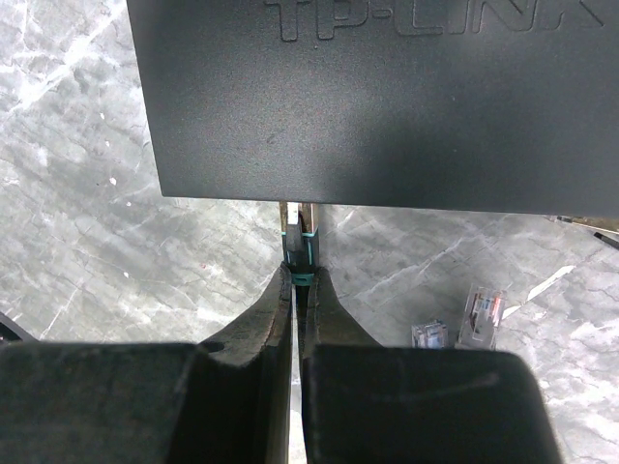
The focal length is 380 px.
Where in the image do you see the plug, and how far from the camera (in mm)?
(302, 242), 136 mm

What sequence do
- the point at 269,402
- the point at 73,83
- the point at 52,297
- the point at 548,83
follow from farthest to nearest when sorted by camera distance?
the point at 52,297 → the point at 73,83 → the point at 548,83 → the point at 269,402

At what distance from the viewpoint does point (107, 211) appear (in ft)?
0.535

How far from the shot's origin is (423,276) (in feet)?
0.463

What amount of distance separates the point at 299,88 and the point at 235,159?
2.9cm

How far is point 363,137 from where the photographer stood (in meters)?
0.104

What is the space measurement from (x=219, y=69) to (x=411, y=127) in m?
0.055

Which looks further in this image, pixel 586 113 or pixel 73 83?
pixel 73 83

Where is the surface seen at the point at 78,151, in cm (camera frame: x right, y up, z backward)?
(-9.8, 3.2, -15.5)

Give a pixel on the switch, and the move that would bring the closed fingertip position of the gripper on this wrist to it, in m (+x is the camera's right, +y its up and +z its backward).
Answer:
(387, 105), offset (0.024, 0.051, 0.050)

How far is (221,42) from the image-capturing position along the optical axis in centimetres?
10.2

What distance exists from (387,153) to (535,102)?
0.123 feet

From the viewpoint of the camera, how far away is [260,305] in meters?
0.102

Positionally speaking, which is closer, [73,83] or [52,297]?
[73,83]

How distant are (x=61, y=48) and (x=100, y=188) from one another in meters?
0.054

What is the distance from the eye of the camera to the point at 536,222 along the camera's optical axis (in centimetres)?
12.5

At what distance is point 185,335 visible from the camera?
0.180 meters

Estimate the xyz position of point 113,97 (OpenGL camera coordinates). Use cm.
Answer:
(-7.7, 5.0, -14.3)

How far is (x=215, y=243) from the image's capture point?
0.157 m
